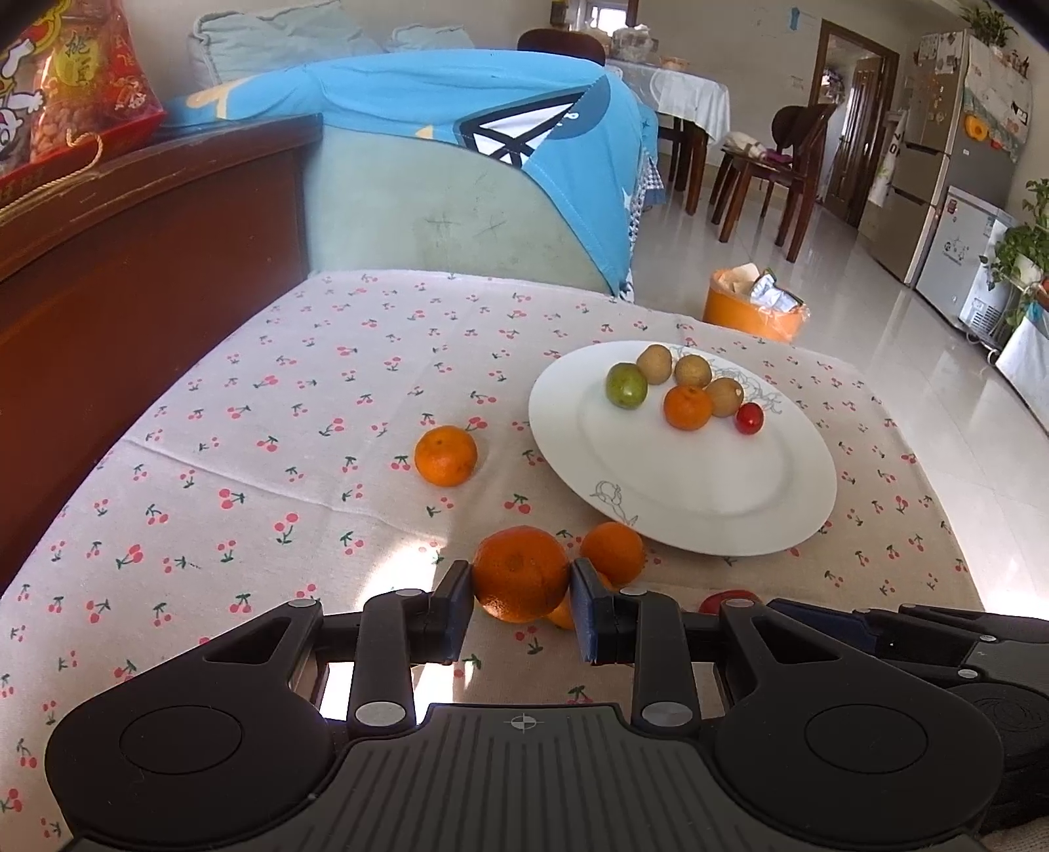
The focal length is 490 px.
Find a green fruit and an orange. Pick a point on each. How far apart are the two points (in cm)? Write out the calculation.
Green fruit: at (624, 383), depth ≈ 30.6 cm
Orange: at (518, 566), depth ≈ 14.0 cm
Difference across the image ≈ 10.1 cm
Depth difference = 30.6 - 14.0 = 16.6 cm
Total distance = sqrt(difference across the image^2 + depth difference^2) = sqrt(10.1^2 + 16.6^2) = 19.4 cm
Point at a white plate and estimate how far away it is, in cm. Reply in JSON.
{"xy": [715, 489], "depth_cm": 26.7}
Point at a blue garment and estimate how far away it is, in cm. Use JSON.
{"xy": [558, 119], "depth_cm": 33.7}
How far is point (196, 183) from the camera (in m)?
0.259
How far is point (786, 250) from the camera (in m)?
2.046
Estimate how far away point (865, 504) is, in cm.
27.3
